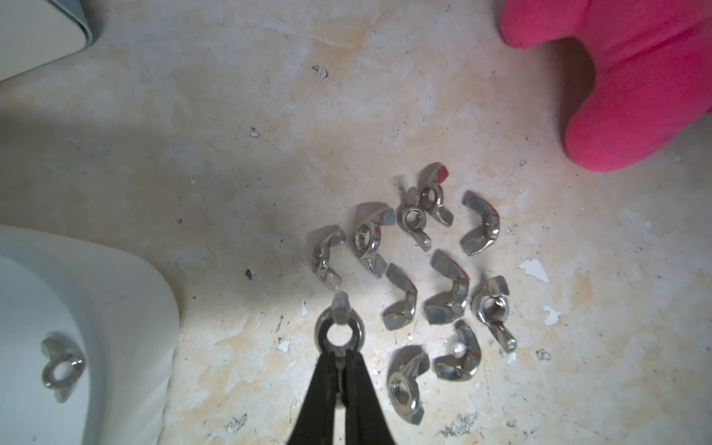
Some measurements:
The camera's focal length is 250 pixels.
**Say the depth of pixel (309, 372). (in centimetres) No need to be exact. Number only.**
15

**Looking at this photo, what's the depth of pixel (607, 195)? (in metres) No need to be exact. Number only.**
0.15

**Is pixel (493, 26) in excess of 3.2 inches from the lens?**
yes

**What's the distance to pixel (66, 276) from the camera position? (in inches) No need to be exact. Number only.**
4

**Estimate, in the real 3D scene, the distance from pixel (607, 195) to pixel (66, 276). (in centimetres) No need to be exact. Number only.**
27

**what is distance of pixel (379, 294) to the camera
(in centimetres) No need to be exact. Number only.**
15

